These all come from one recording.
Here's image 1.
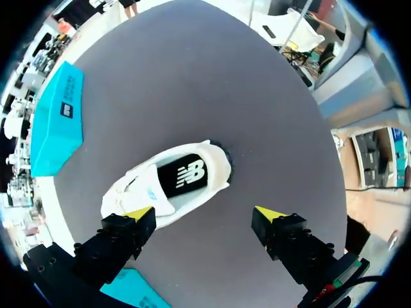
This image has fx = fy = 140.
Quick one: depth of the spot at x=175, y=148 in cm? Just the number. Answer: 18.1
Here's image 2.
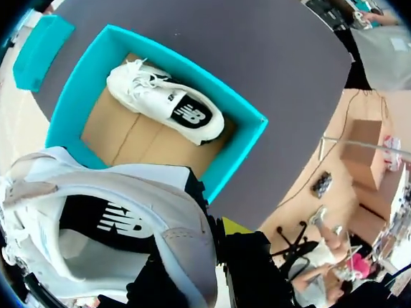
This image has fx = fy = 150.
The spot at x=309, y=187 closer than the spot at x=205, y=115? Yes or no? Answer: No.
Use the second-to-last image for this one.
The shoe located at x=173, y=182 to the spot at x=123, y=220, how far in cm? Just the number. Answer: 15.7
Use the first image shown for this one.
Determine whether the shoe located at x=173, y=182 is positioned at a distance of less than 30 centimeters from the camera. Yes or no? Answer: Yes.
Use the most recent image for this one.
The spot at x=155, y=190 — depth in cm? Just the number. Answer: 8.6
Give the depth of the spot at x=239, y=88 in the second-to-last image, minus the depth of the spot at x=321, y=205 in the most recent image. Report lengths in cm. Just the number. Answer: -100.8
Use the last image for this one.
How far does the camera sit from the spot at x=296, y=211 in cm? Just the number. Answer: 126.1
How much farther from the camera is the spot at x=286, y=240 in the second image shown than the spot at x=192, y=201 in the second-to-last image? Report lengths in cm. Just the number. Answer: 102.4
